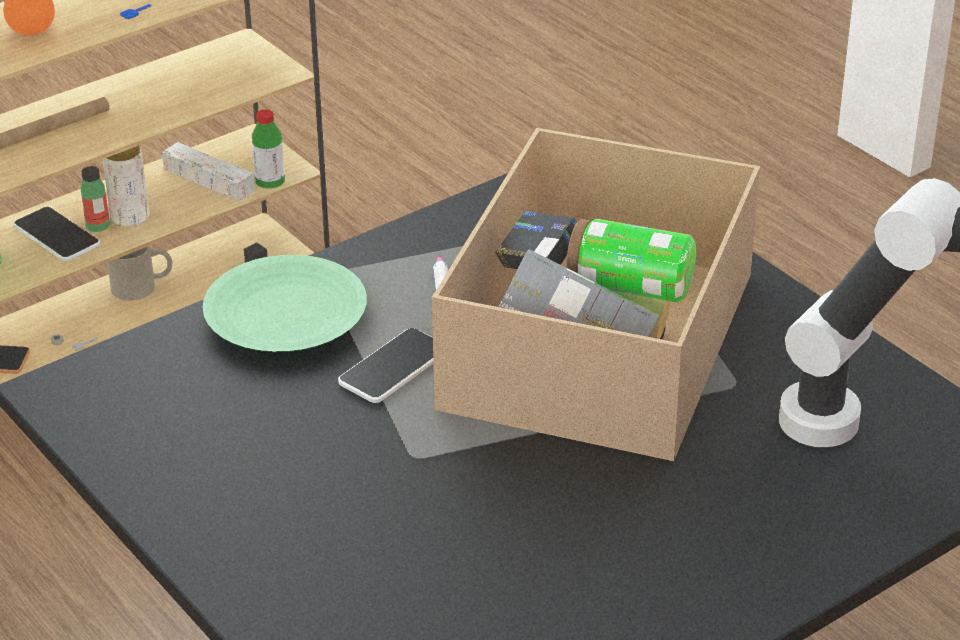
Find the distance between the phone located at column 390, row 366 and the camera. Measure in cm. Approximately 254 cm.
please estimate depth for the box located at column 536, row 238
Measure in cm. I'd estimate 251 cm.
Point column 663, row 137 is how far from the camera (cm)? Looks like 418 cm.
